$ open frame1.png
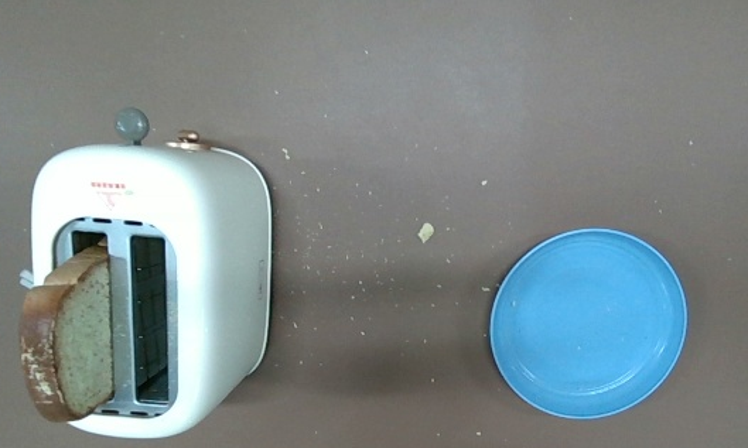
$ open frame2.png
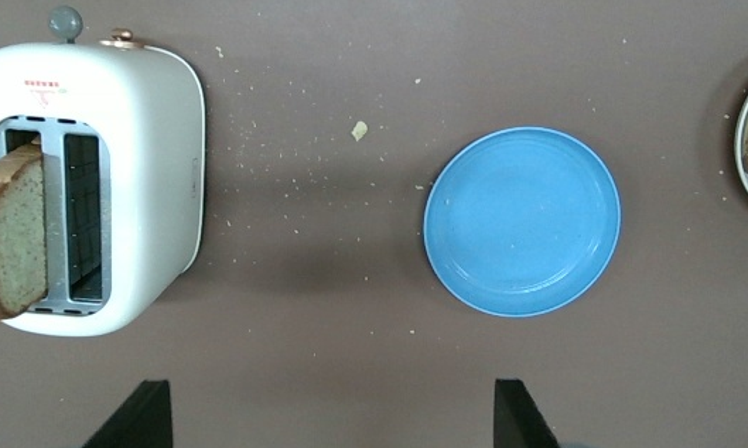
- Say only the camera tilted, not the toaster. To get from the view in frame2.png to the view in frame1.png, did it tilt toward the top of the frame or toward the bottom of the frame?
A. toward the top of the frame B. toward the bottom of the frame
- A
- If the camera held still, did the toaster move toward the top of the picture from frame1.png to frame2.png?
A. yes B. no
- A
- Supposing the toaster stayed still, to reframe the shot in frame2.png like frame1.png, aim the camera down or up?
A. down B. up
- B
